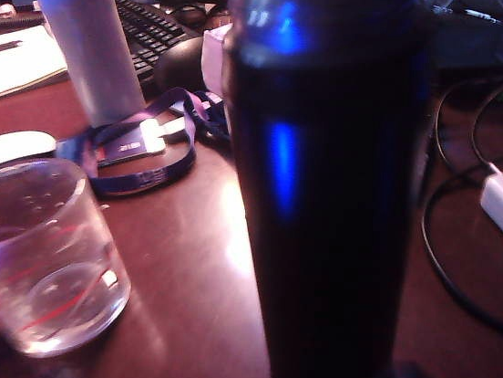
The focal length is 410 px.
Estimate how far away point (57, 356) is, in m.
0.250
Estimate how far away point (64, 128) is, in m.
0.498
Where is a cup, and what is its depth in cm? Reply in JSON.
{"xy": [55, 279], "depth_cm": 22.5}
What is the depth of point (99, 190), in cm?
37.8
